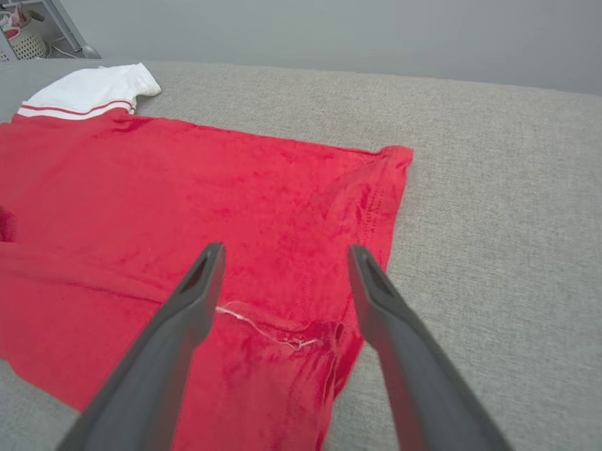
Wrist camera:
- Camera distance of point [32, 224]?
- 24.5 cm
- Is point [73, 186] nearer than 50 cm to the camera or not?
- yes
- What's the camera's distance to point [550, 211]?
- 22.4 cm
